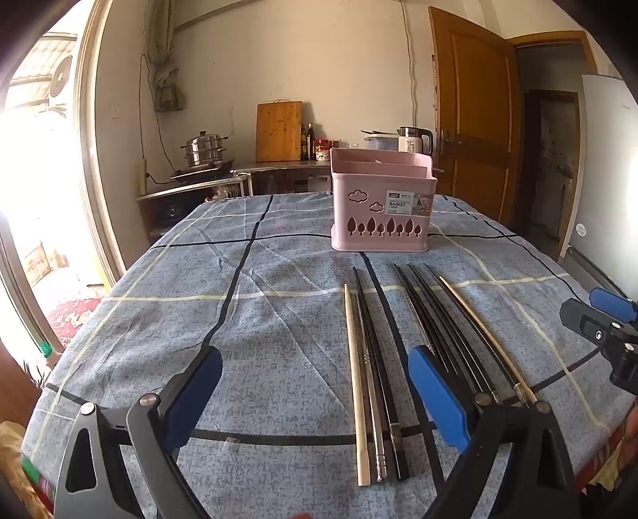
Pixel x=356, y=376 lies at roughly 0.17 m from the camera.
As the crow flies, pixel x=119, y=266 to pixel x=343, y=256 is 1.44 m.
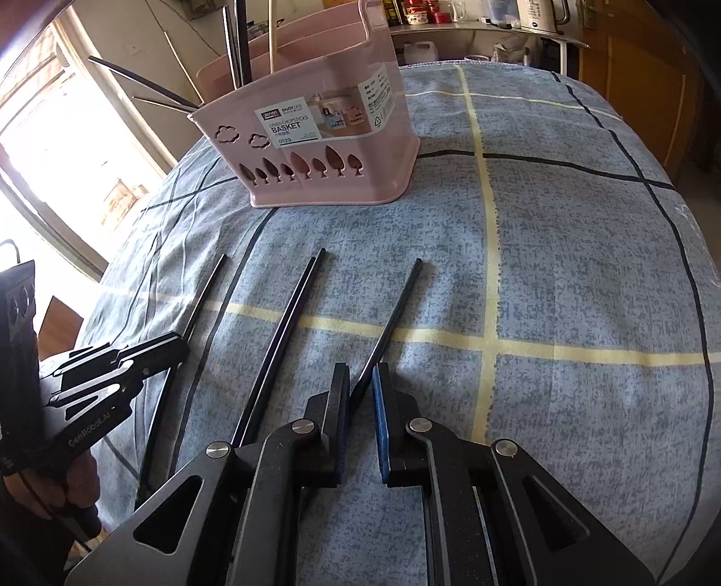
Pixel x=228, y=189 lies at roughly 0.27 m from the camera.
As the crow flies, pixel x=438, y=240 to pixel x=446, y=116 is 0.17 m.
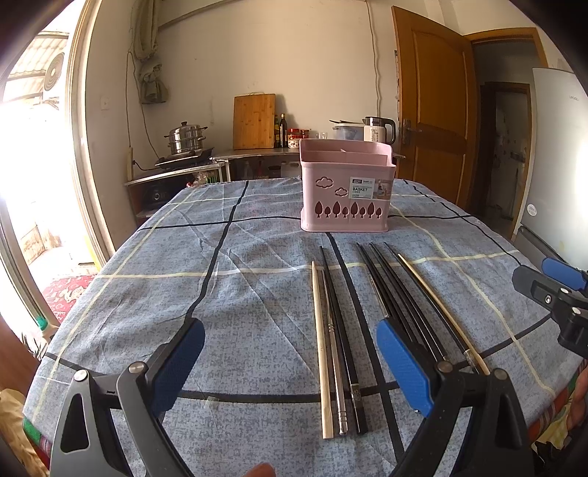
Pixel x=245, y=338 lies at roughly 0.18 m from the camera.
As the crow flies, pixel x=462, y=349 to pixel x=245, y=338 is 0.20 m.
